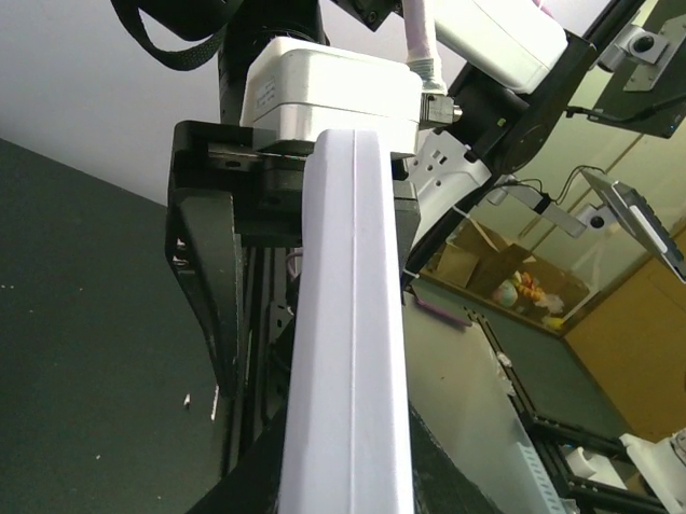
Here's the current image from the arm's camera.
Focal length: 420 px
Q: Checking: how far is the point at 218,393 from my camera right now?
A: Approx. 0.459 m
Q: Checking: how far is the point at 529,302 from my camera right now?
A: Approx. 3.525 m
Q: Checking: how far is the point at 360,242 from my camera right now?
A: Approx. 0.075 m
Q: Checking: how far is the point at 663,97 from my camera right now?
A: Approx. 0.577 m
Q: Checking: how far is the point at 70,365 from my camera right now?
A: Approx. 0.393 m
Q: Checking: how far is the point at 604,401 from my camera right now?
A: Approx. 3.129 m
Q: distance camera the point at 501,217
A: Approx. 3.029 m
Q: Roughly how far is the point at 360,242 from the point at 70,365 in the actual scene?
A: Approx. 0.423 m
